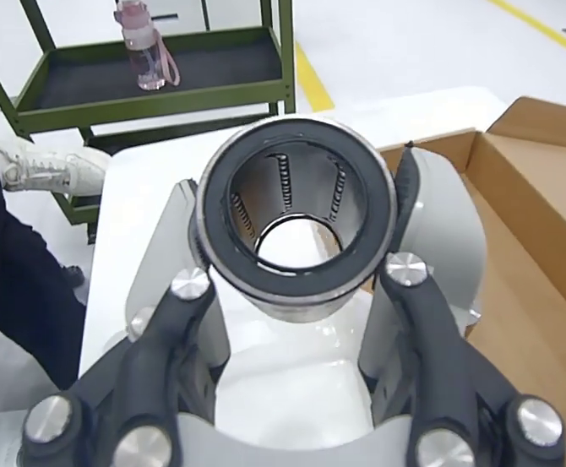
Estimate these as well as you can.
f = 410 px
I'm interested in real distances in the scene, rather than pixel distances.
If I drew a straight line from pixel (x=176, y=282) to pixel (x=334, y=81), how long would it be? 69.1 inches
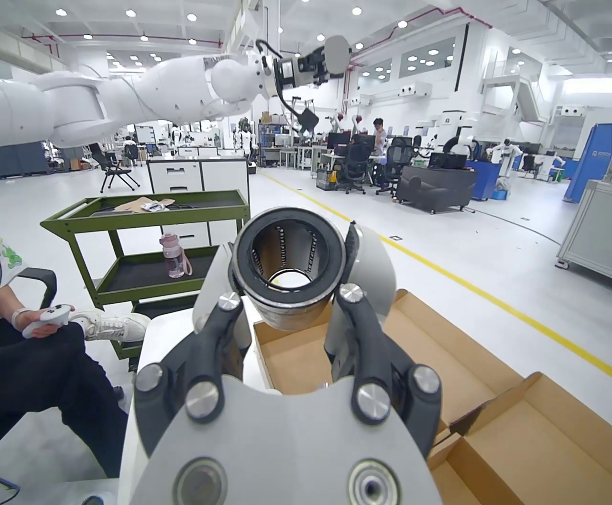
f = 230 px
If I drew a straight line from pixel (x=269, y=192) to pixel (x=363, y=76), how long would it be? 192.0 inches
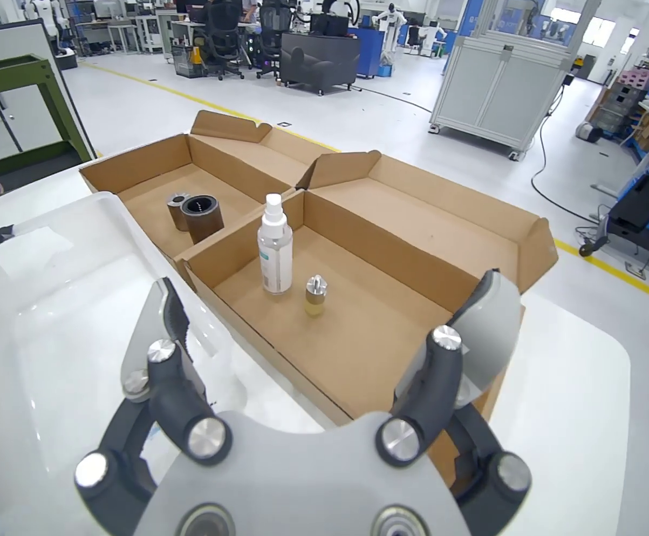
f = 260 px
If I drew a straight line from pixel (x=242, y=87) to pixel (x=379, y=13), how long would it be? 128.9 inches
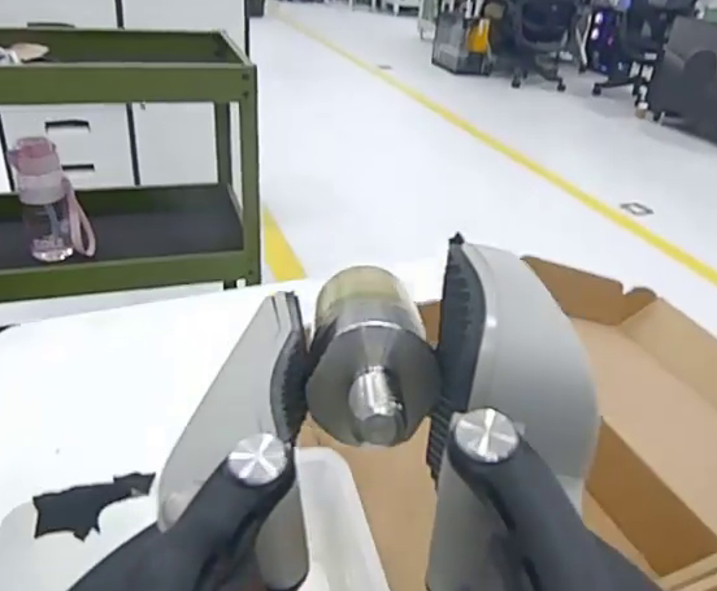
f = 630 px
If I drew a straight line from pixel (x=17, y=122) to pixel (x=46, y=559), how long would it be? 72.2 inches
